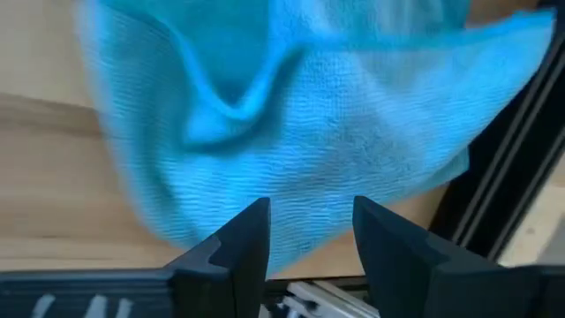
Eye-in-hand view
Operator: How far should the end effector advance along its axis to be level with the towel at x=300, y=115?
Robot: 4.3 cm more.
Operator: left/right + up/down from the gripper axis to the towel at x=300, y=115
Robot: Shift 0.3 cm left and 2.7 cm up.
